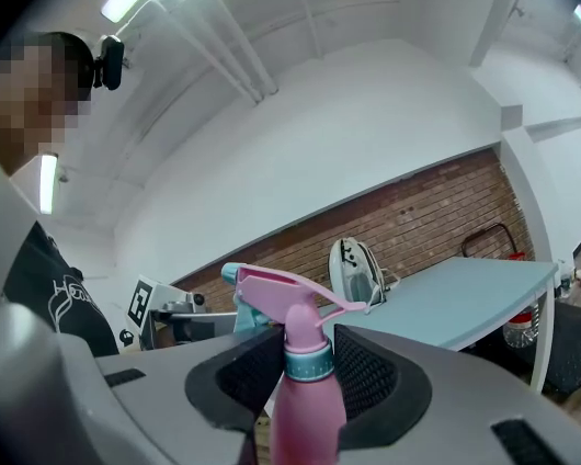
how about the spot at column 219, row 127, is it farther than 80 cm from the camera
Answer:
yes
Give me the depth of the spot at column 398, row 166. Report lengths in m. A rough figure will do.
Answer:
0.98 m
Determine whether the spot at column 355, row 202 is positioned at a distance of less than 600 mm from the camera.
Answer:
no
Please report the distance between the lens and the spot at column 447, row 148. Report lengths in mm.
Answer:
850 mm
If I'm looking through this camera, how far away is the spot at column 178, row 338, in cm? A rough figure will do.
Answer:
16 cm
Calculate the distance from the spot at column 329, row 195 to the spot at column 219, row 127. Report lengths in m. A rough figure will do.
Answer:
1.51 m
